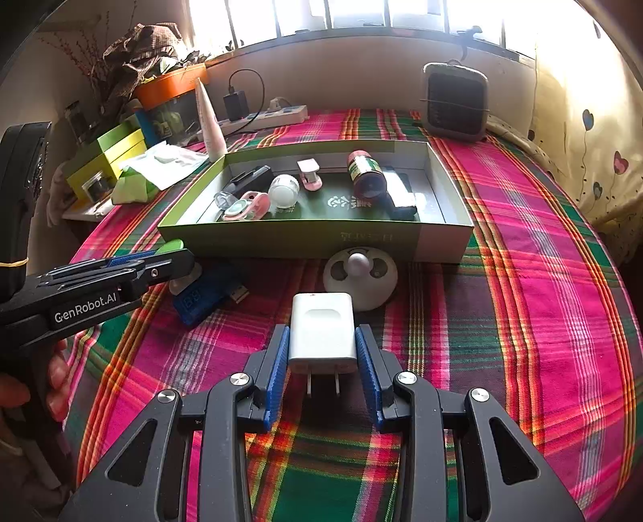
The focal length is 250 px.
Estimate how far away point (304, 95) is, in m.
0.524
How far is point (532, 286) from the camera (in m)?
0.136
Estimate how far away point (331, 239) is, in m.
0.160
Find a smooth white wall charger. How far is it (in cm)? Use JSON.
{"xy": [322, 325], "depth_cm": 11.9}
